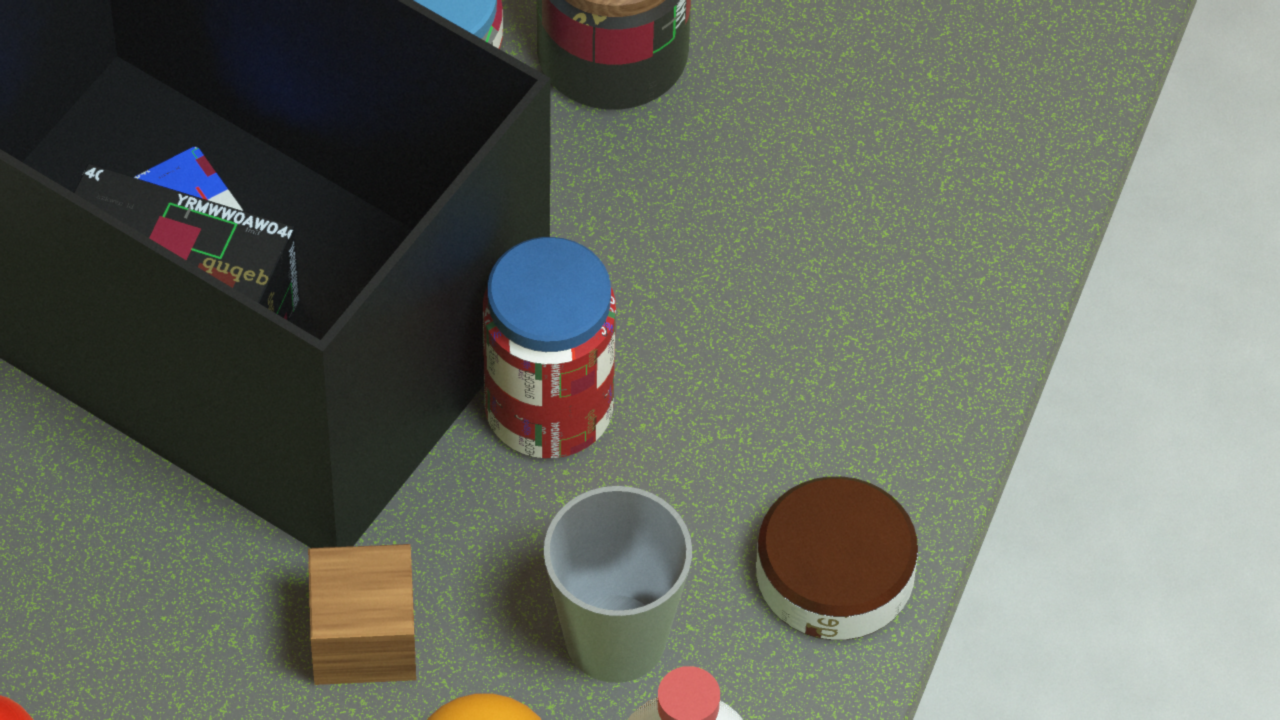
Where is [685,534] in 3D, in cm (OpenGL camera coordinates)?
(2.3, -9.0, -255.0)

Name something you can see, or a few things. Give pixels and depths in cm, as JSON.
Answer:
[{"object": "cube", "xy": [361, 614], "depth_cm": 257.1}, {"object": "can", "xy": [836, 558], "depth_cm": 261.4}]

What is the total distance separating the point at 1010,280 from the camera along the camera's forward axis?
2748mm

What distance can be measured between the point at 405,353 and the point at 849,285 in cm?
29.8

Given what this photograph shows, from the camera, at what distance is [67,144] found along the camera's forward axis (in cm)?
278.0

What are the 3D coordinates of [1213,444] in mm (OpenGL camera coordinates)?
(400, -59, -3452)

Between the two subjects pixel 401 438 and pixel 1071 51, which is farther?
pixel 1071 51

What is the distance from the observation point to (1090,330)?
3499 mm

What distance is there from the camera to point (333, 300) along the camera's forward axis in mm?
2730

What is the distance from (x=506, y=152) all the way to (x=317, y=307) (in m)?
0.226

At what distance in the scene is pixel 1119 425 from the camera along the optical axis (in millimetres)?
3459

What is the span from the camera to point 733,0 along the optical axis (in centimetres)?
284.3

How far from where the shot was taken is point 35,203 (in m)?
2.530

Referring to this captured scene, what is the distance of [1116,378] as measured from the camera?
3.479 meters

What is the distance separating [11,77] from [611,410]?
376mm

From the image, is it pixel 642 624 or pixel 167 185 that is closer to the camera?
pixel 642 624

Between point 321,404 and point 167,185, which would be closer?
point 321,404

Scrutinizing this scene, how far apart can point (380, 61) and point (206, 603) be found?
11.93 inches
